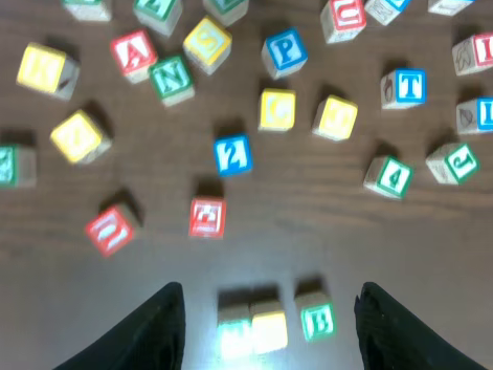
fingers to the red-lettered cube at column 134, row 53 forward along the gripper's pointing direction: 23 cm
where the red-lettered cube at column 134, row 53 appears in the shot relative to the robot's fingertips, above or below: Above
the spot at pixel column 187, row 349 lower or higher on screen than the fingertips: Lower
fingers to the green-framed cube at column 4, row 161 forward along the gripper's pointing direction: 18 cm
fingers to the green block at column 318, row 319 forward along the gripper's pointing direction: 15 cm
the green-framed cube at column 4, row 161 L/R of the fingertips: Left
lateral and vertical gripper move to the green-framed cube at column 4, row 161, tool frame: Left: 21 cm, then down: 3 cm
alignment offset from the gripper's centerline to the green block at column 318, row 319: Right: 5 cm, then down: 18 cm
